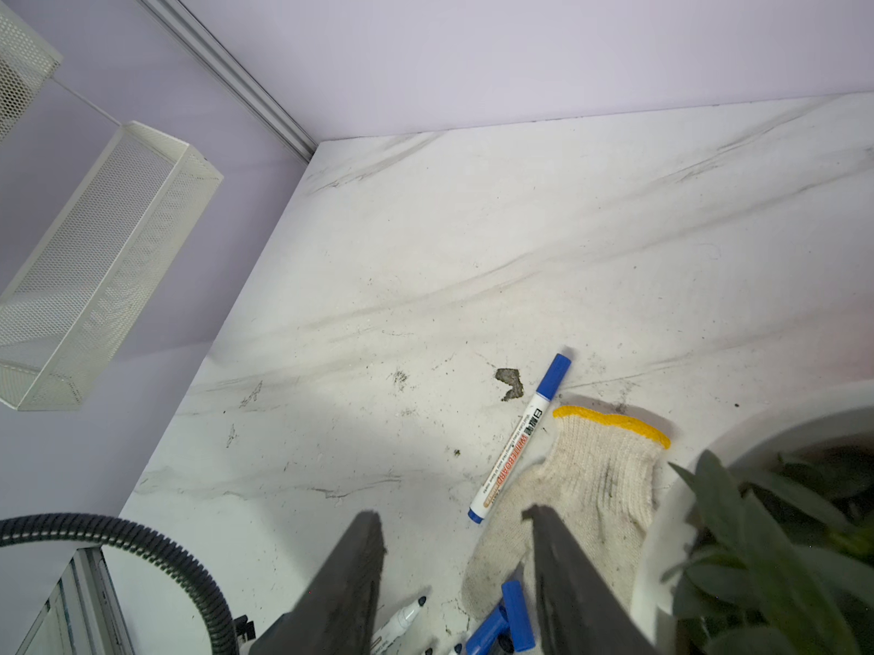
Q1. To get the white pen at pixel (397, 626) sliding away from the knitted glove at pixel (594, 478), which side of it do I hit, right or left, camera view?
A1. right

Q2. To lose sight of the knitted glove at pixel (594, 478) as quickly as possible by panning, which way should the camera go, left or right?
A2. left

